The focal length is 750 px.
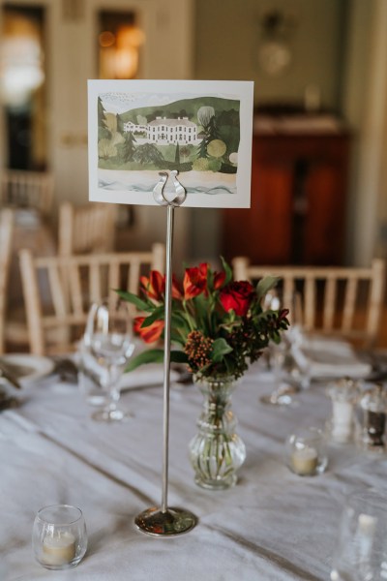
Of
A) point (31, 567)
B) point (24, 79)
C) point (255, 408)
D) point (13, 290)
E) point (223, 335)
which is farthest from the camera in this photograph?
point (24, 79)

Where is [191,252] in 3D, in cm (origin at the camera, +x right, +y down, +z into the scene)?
(-2, -30, 585)

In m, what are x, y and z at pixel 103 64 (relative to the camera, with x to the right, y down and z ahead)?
(-0.60, -1.50, 5.02)

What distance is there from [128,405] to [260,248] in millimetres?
4198

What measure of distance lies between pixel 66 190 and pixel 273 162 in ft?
4.99

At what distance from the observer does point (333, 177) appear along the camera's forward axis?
18.5 ft

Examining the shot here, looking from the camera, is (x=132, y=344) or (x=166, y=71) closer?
(x=132, y=344)

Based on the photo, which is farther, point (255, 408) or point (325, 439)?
point (255, 408)

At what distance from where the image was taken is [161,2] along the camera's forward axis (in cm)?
505

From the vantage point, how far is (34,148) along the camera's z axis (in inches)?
196

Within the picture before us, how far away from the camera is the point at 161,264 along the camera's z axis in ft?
7.15

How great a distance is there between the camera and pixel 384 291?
571 centimetres

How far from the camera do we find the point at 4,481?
45.0 inches

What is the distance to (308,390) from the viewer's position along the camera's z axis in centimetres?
161

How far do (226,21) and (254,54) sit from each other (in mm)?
321

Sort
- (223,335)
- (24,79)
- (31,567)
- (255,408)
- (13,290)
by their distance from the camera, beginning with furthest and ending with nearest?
1. (24,79)
2. (13,290)
3. (255,408)
4. (223,335)
5. (31,567)

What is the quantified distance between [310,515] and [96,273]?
1236 millimetres

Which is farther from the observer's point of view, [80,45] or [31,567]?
[80,45]

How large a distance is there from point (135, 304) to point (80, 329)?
1959 mm

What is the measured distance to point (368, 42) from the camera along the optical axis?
18.4ft

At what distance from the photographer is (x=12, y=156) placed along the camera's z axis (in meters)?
4.93

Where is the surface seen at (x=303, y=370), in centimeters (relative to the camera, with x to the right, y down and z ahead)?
(23, 17, 157)

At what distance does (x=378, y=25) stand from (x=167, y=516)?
512 centimetres
